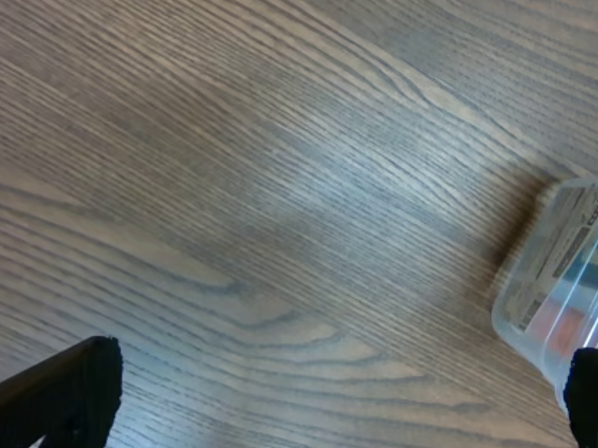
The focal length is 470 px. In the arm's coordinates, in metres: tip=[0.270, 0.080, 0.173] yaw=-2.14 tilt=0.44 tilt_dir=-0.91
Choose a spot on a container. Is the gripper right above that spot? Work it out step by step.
Container: at (565, 277)
Where the gripper would land: (291, 244)
Offset right in the image: about 0.131 m
Offset up in the image: about -0.009 m
Image right, in the arm's axes = (cos(yaw), sin(yaw)) = (cos(-2.14), sin(-2.14)) = (-0.539, -0.842)
Image up, in the arm's axes = (-sin(yaw), cos(yaw)) = (0.842, -0.539)
Move = offset right * image right + offset up * image up = 0.131 * (-0.539, -0.842) + (-0.009) * (0.842, -0.539) = (-0.078, -0.105) m
Target = tip + move = (0.270, 0.080) + (-0.078, -0.105) = (0.192, -0.025) m
Length of the move = sqrt((-0.078)^2 + (-0.105)^2) = 0.131 m
Lined up (within 0.02 m)? 0.131 >= 0.02, so no
